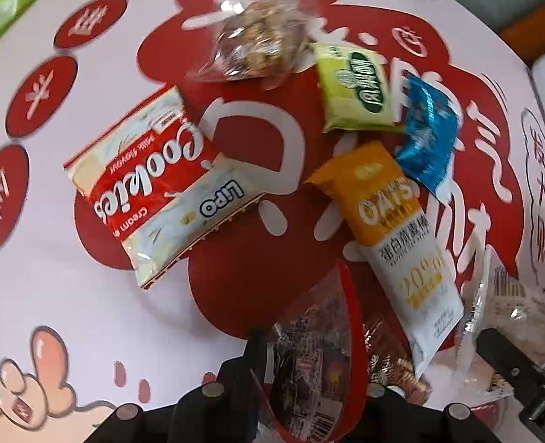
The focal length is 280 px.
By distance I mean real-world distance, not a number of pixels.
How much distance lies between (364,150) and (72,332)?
0.567 feet

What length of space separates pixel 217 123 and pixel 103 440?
13.9cm

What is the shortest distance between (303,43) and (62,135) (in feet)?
0.454

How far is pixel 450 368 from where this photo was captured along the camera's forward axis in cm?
14.5

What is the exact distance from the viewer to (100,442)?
4.6 centimetres

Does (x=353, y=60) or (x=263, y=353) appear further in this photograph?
(x=353, y=60)

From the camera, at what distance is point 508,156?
0.625ft

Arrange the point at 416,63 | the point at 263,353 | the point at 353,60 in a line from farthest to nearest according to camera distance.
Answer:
the point at 416,63, the point at 353,60, the point at 263,353

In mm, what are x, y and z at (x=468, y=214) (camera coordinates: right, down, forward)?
(136, -10, 165)

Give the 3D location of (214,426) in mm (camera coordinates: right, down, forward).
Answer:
(-17, 55, 61)

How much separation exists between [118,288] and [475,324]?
19.5 cm

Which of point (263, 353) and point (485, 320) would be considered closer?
point (263, 353)

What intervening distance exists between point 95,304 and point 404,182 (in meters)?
0.164

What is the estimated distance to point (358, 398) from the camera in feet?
0.190

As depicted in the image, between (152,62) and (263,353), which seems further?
(152,62)

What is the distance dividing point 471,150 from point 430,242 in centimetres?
11.0

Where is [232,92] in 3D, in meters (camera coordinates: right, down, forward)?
(-0.022, -0.071, 0.142)

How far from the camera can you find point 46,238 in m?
0.111

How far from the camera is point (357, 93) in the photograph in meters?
0.139

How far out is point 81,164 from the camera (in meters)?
0.114

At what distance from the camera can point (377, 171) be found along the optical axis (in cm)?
12.9

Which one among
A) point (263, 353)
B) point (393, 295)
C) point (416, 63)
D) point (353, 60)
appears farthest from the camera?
point (416, 63)

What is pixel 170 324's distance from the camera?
0.118 meters
